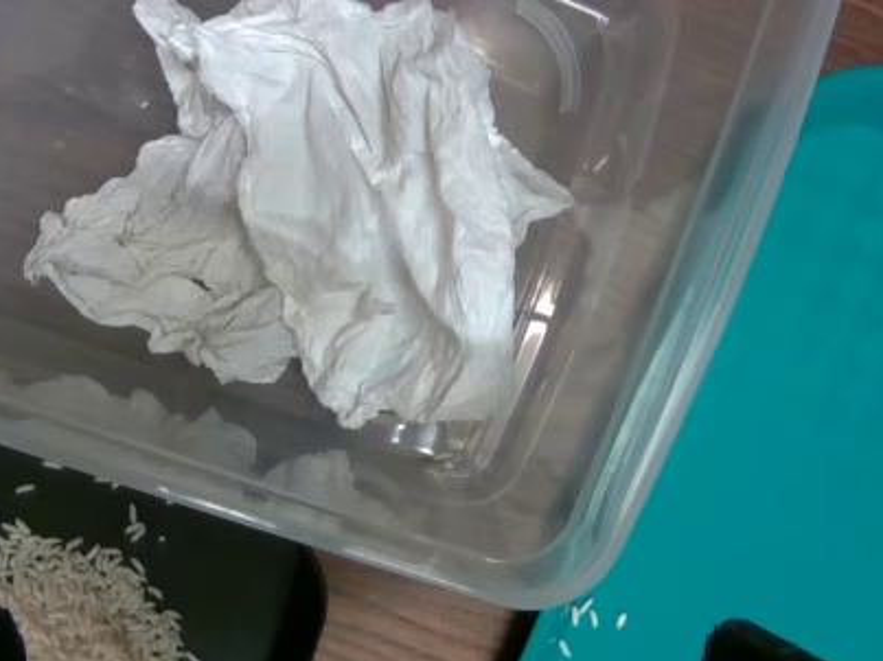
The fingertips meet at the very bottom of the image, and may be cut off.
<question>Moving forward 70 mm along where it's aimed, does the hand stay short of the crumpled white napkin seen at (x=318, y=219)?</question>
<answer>Yes.</answer>
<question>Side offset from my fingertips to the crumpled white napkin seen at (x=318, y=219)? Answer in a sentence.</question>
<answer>The lateral offset of the crumpled white napkin seen at (x=318, y=219) from the gripper fingertips is 13 mm to the left.</answer>
